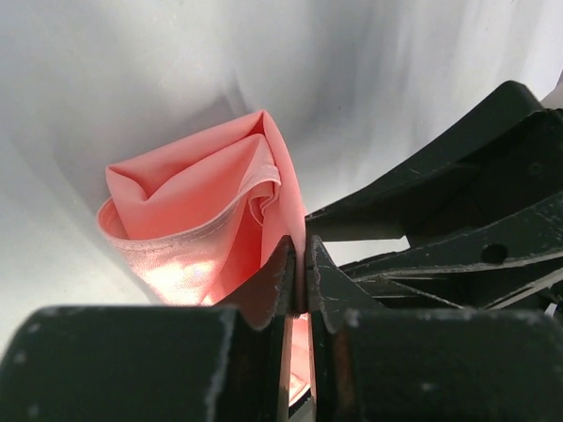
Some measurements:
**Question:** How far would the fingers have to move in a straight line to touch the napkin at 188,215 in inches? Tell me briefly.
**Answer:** The distance from the fingertips to the napkin at 188,215 is 1.8 inches.

